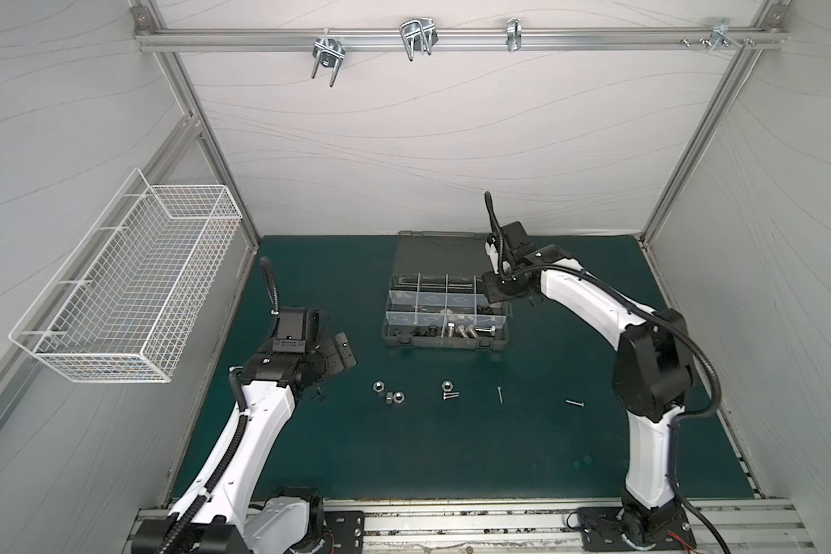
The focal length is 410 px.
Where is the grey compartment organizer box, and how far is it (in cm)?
(431, 301), 106.1 cm
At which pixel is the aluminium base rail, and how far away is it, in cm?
(541, 535), 76.0 cm
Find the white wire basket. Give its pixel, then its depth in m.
(169, 235), 0.805 m
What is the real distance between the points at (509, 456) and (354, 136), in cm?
80.7
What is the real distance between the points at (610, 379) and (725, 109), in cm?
76.8
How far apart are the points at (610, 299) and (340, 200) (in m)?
0.832
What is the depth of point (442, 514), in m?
0.782
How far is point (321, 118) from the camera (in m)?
0.990
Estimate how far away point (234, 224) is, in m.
0.808
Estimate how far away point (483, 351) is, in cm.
101.0
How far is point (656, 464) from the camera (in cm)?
60.3
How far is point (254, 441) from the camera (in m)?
0.478
